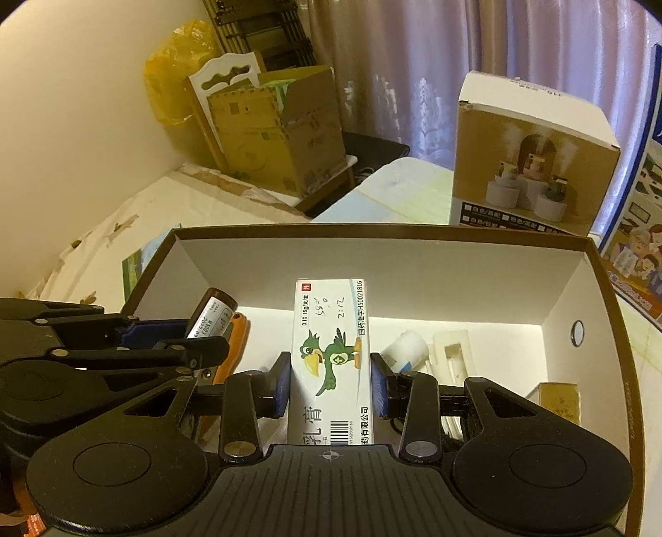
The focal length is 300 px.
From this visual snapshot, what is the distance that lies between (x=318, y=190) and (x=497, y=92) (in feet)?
2.980

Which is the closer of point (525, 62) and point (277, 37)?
point (525, 62)

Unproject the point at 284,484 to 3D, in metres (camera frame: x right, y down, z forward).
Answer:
(-0.008, 0.036, 0.048)

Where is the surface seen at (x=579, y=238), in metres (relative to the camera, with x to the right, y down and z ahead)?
(0.174, -0.033, 0.164)

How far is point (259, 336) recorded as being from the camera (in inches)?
11.87

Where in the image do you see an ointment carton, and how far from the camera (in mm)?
[333,359], 131 mm

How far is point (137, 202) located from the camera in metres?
1.205

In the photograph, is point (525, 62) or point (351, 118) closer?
point (525, 62)

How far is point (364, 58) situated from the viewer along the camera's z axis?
115.9 cm

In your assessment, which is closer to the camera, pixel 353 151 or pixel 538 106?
pixel 538 106

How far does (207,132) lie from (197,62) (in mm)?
313

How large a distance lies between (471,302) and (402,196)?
0.210 metres

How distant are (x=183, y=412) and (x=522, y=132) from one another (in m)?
0.245

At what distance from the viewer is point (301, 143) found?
89.7cm

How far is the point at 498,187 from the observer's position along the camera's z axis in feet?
0.699

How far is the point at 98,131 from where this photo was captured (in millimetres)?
944

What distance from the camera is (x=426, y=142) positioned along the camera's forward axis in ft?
4.271

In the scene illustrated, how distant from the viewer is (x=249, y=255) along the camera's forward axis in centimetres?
24.8
